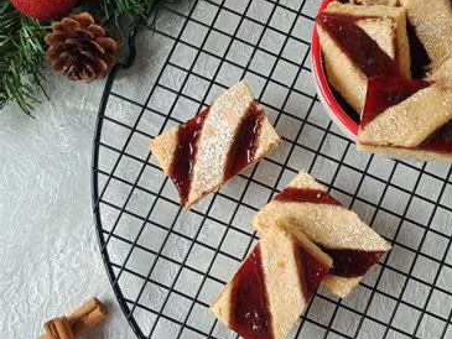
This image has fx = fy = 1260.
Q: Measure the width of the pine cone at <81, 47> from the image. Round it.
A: 0.04 m
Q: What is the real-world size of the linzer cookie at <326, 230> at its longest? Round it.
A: 0.06 m
